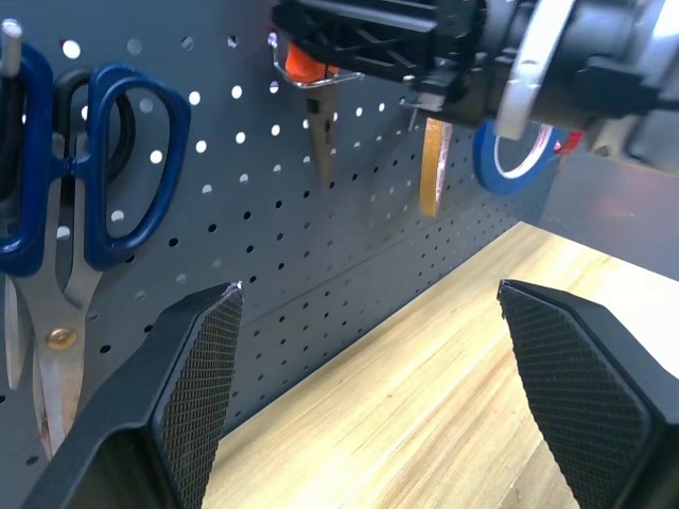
Estimate depth: pixel x=541, y=120.
(1) 238 mm
(2) 162 mm
(3) 75 mm
(4) 110 mm
2
Pixel x=330, y=379 or pixel x=617, y=111, which one's closer?
(1) pixel x=617, y=111
(2) pixel x=330, y=379
1
Estimate depth: pixel x=581, y=331.
(1) 75 mm
(2) 35 mm
1
how far apart pixel x=617, y=111 and pixel x=272, y=89
(1) 615 mm
(2) 313 mm
(3) 1207 mm
(4) 160 mm
4
How far away does pixel x=193, y=222 sit from the point where this was shot?
(1) 225 mm
(2) 131 mm
(3) 45 mm
(4) 77 mm
1
From the camera, how far is pixel x=219, y=58?
(1) 428 mm
(2) 196 mm
2
